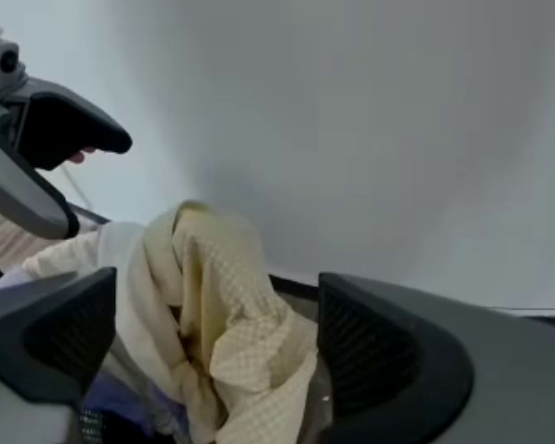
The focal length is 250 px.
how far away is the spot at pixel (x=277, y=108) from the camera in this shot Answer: 28.3cm.
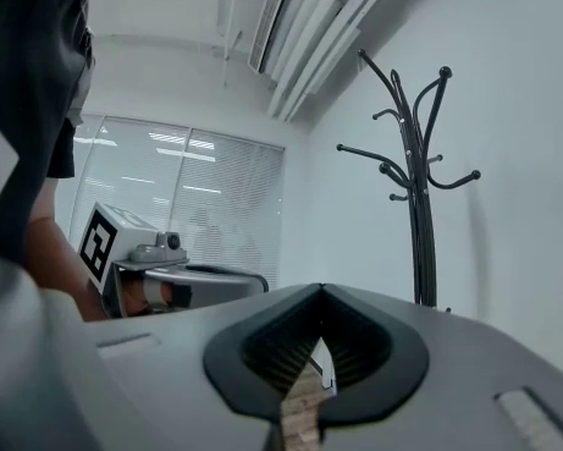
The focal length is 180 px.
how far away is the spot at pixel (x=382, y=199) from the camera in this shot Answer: 88.3cm.
